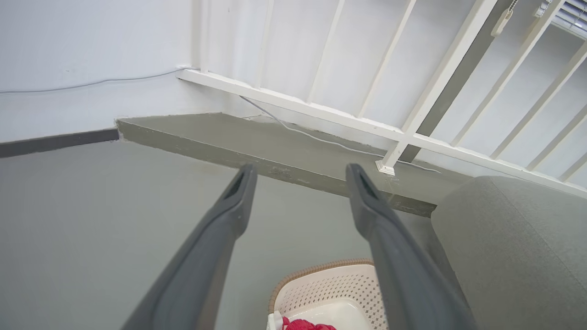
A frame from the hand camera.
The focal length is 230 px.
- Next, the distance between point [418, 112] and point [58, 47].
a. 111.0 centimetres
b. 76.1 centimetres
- a.
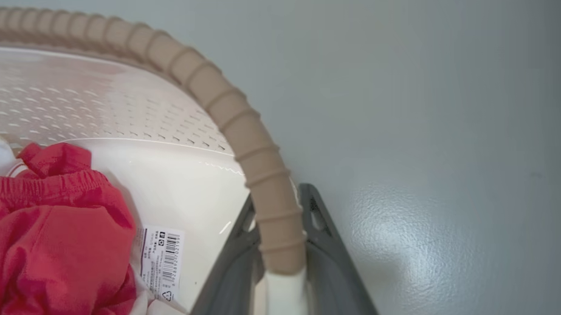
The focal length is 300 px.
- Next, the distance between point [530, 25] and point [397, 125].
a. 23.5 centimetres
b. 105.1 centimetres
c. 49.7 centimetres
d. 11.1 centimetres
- d.
